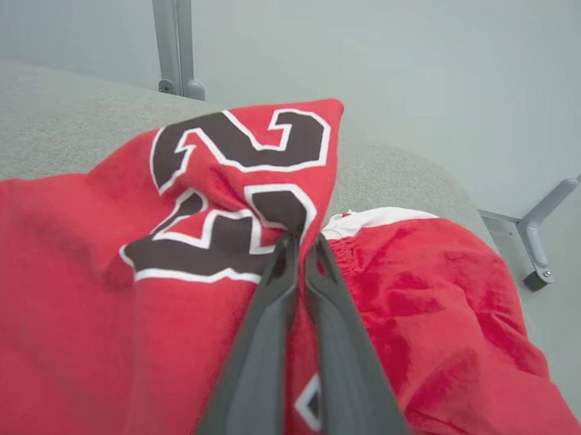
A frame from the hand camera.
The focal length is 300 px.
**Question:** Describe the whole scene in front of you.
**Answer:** Dark gripper fingers reach in from the bottom and meet at bunched red fabric with bold black markings outlined in white. The fabric lies over a grey surface with a rounded edge. Pale panels and metal supports are visible behind it.

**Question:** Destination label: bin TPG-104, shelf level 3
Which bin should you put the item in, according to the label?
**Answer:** Bin TPG-104

**Question:** Range to the garment at (x=54, y=272)? Use cm. Answer in JSON.
**Answer:** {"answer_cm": 13.3}

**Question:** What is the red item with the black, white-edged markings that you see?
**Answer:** It is a piece of red fabric that looks like a sports jersey.

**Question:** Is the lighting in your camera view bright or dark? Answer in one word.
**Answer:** Bright

